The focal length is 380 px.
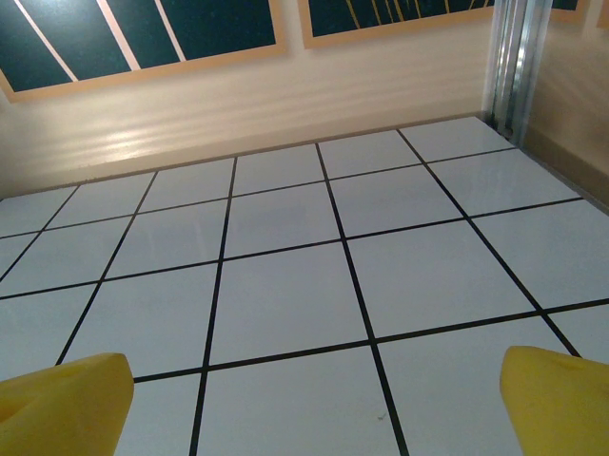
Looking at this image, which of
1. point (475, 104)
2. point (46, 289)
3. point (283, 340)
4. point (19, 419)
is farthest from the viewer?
point (475, 104)

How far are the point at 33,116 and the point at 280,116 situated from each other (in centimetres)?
29.4

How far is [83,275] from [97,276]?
15 millimetres

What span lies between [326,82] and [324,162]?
0.364 feet

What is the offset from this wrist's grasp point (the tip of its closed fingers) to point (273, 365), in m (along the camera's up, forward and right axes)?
(-0.043, 0.125, -0.020)

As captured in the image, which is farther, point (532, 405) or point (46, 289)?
point (46, 289)

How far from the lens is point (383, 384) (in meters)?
0.20

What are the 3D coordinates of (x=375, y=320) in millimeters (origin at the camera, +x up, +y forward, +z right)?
(-55, 233, 44)

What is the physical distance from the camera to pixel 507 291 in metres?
0.24

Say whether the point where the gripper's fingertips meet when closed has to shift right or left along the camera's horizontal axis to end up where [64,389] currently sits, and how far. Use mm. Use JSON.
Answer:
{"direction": "left", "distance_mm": 49}

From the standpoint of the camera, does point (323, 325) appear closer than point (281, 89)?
Yes

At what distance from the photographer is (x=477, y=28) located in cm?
43.4

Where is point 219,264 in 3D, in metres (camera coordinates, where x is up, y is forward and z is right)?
(-0.026, 0.300, -0.068)

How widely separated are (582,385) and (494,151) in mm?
363

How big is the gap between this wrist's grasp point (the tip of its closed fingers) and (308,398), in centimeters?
11.8

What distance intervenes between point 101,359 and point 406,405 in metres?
0.15

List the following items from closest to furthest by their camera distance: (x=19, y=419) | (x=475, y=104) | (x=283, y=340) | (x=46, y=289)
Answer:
(x=19, y=419)
(x=283, y=340)
(x=46, y=289)
(x=475, y=104)

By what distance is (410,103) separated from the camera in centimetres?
47.3

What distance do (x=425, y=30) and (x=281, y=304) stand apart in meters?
0.37

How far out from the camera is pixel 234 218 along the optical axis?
1.153 ft

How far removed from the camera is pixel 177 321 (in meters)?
0.26

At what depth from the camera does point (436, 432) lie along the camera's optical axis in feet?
0.57

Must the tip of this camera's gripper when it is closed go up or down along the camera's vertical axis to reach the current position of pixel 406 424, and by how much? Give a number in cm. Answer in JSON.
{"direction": "down", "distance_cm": 5.8}

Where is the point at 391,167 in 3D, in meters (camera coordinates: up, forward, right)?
(0.066, 0.386, 0.090)

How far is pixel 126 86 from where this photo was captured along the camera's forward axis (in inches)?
17.14

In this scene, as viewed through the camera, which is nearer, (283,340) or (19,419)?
(19,419)

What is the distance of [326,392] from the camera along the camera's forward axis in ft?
0.65
